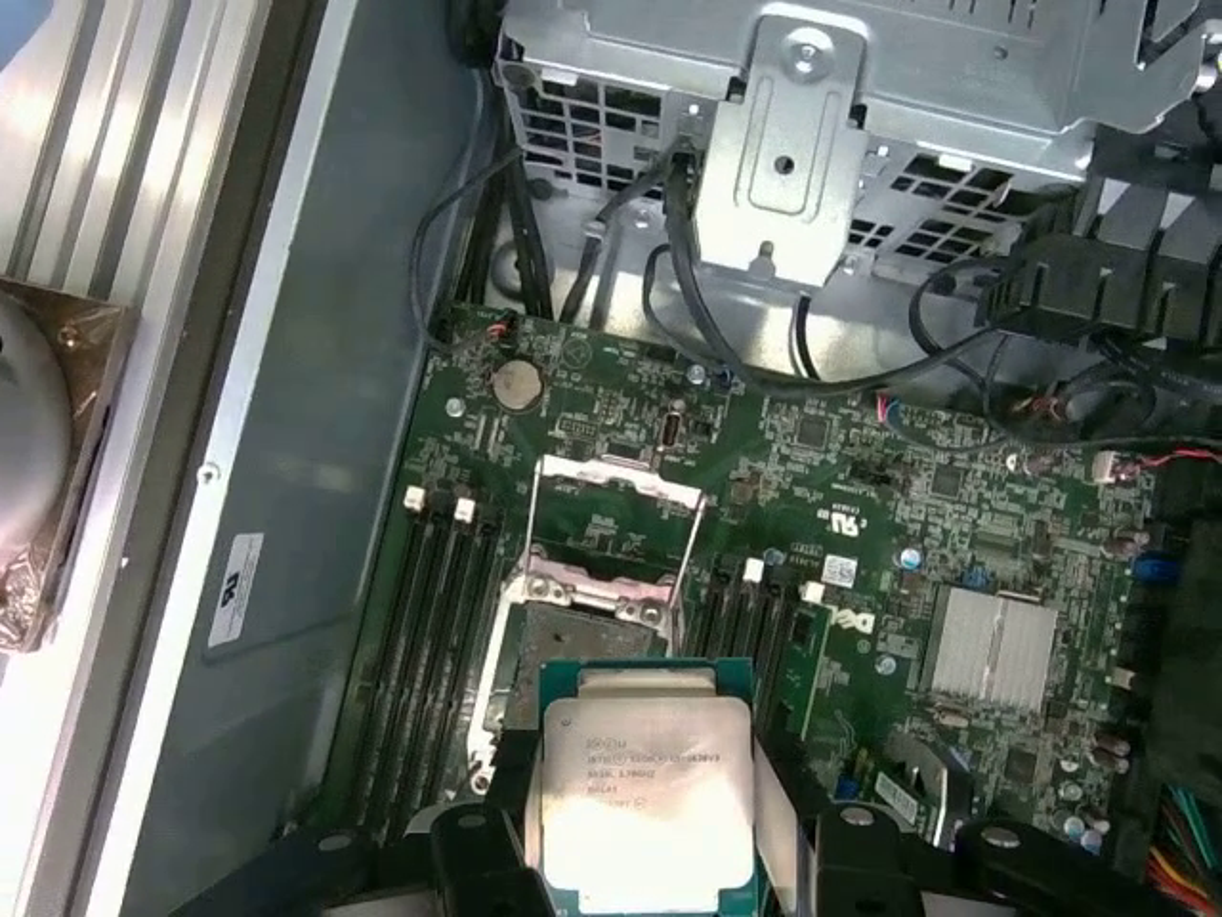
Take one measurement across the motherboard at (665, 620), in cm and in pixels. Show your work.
Real span ≈ 30.2 cm
Edges: (378, 557), (1107, 719)
Span in the image = sqrt((1107 - 378)^2 + (719 - 557)^2) = 747 px
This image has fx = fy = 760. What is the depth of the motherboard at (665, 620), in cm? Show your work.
Distance = focal length * real span / span in the image = 760 * 30.2 / 747 = 30.7 cm
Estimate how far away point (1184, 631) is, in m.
0.281
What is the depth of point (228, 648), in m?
0.205
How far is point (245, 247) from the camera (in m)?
0.168
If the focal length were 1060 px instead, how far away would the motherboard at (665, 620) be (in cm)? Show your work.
Distance = focal length * real span / span in the image = 1060 * 30.2 / 747 = 42.9 cm
